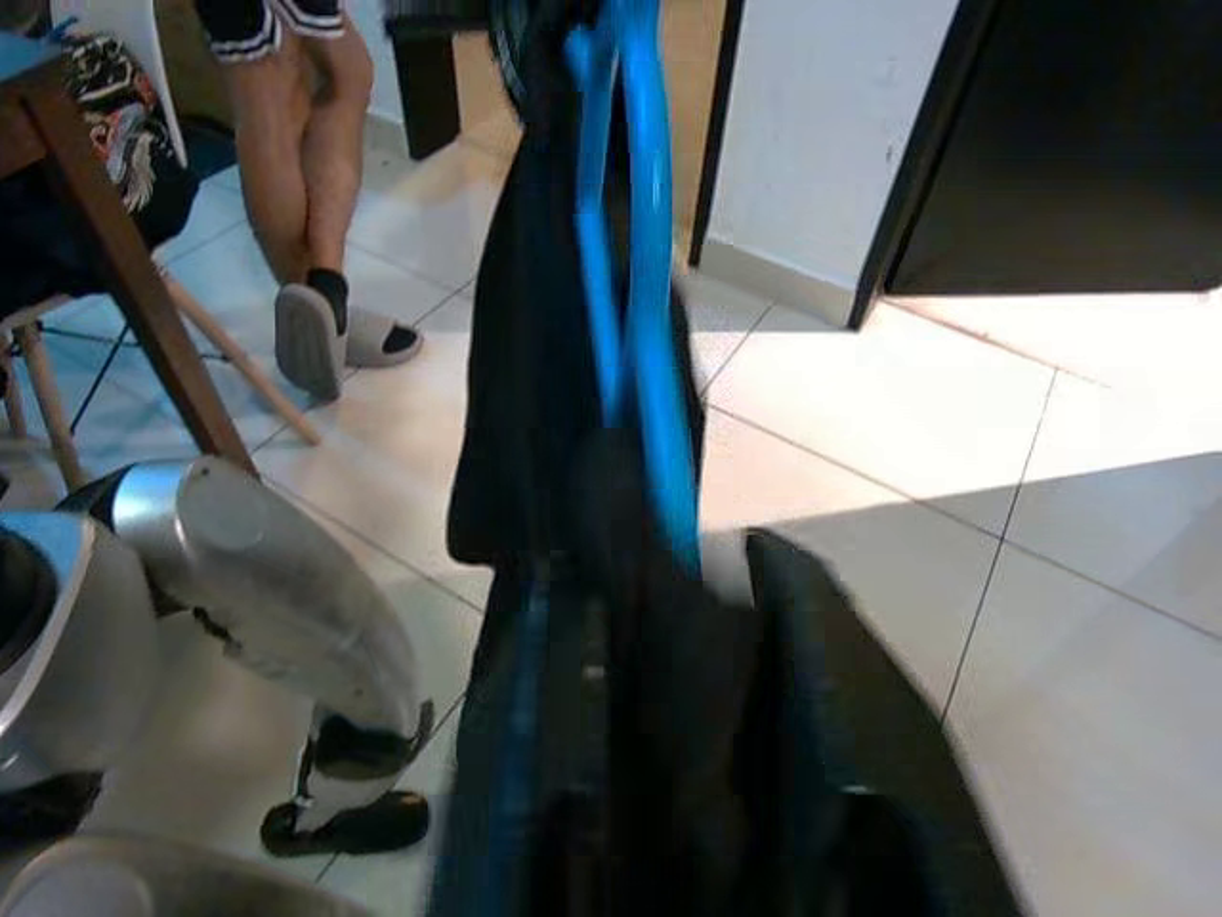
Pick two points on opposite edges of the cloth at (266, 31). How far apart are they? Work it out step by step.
Real size ~ 17.3 cm
Endpoints: (207, 31), (344, 31)
Apparent size = 344 - 207 = 137 px
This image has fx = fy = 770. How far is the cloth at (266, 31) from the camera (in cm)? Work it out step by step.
Depth = focal length * real size / apparent size = 770 * 17.3 / 137 = 97.2 cm
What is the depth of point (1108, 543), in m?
1.093
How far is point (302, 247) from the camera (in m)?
1.220
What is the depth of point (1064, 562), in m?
1.069
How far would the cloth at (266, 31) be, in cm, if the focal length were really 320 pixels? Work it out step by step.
Depth = focal length * real size / apparent size = 320 * 17.3 / 137 = 40.4 cm
